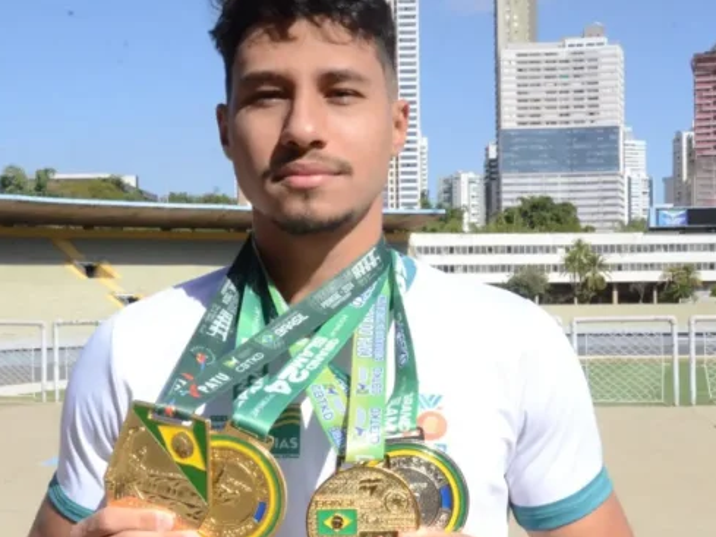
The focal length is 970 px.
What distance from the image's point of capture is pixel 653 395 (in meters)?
15.8

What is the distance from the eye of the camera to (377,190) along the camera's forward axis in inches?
52.8

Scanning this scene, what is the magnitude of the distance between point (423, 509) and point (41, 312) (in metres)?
32.6

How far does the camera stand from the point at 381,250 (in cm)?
137

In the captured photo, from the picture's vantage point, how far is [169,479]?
1134 mm

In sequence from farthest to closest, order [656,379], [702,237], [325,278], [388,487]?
[702,237]
[656,379]
[325,278]
[388,487]

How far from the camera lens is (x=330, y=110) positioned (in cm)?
128

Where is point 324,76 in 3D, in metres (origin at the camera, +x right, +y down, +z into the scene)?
(-0.04, -0.25, 1.28)

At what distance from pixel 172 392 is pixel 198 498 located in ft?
0.56

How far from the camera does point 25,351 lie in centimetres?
1934

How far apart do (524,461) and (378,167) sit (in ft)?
1.47

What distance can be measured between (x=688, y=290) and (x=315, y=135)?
7453 centimetres

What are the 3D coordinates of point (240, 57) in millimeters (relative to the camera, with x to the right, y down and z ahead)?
(-153, -277, 1308)

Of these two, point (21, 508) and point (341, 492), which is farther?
point (21, 508)

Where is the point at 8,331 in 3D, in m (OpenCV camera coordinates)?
(-10.16, 1.85, 28.82)

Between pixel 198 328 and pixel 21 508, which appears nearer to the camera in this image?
pixel 198 328

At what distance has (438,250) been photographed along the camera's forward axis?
245ft

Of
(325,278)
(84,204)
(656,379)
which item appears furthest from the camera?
(84,204)

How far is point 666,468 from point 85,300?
2810cm

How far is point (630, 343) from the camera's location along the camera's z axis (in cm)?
1666

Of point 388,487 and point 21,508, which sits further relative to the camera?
point 21,508

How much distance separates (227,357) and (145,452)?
0.18 m

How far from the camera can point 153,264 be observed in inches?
1563
